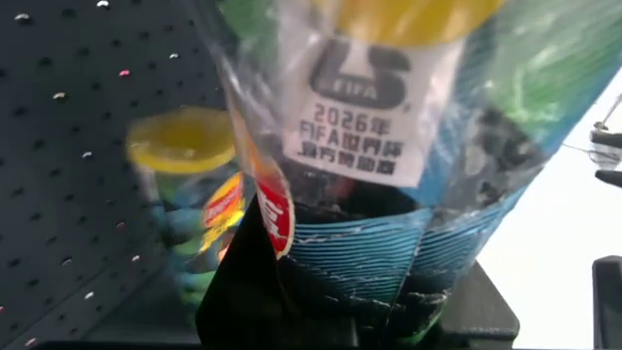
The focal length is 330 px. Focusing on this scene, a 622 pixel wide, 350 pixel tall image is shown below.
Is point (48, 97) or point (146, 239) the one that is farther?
point (146, 239)

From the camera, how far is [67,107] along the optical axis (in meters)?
0.229

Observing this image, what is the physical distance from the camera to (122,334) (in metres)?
0.312

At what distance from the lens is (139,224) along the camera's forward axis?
12.64 inches

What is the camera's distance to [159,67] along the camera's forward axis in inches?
11.19

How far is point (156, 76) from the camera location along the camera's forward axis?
0.932 ft

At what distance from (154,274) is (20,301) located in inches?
5.00

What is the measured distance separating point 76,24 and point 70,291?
21.5cm

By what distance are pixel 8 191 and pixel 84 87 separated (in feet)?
0.282

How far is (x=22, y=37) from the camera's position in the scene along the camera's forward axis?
19.5cm

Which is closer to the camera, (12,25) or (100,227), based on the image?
(12,25)

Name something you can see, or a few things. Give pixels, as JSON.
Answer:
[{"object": "held can", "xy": [391, 194]}]

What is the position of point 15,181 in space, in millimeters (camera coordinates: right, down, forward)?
(-198, 5, 215)

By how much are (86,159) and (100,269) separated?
109mm

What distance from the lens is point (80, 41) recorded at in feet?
0.730

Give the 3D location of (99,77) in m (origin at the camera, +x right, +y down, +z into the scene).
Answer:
(-0.158, -0.073, 0.241)

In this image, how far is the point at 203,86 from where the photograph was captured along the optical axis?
0.339 m

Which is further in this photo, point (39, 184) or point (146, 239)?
point (146, 239)
